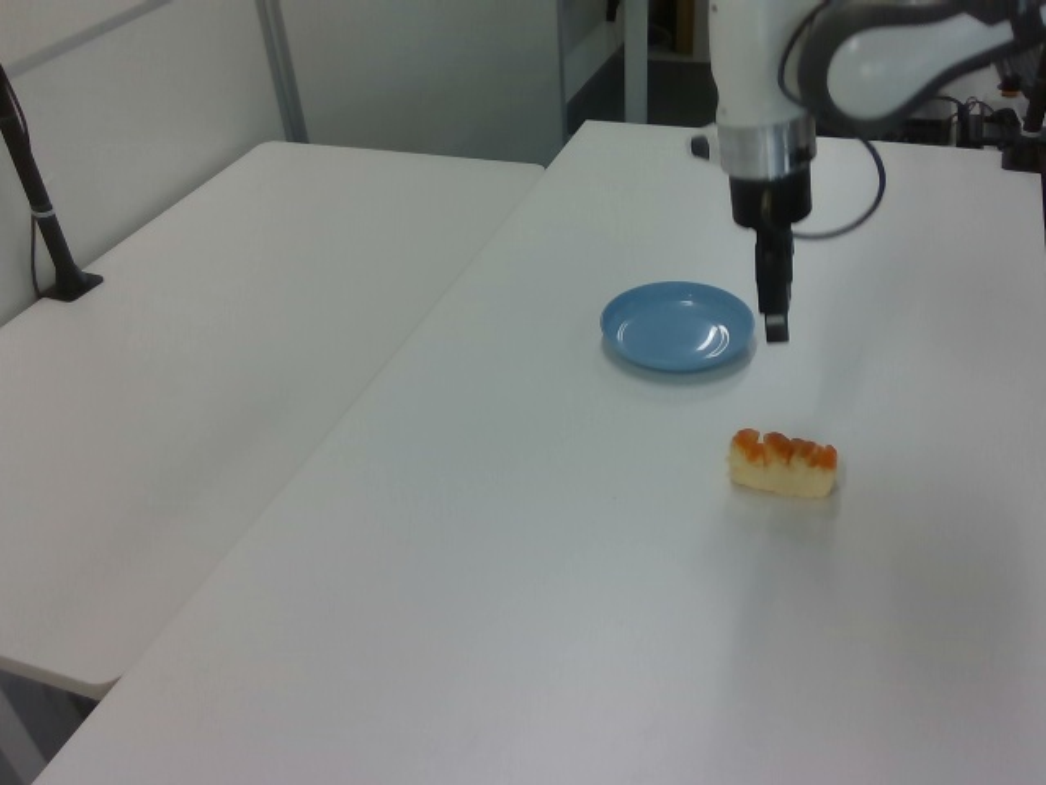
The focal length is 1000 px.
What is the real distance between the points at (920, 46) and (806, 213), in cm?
21.7
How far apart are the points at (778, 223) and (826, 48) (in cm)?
19.8
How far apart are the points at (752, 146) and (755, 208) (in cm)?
6.3
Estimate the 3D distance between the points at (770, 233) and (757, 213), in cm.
2.3
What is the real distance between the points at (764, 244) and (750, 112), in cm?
12.9
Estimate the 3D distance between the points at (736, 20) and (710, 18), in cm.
3.5
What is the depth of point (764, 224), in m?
0.939
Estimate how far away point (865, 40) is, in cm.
75.0
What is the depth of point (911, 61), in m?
0.750
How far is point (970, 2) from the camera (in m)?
0.733
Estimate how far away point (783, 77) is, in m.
0.862
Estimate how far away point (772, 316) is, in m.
0.966
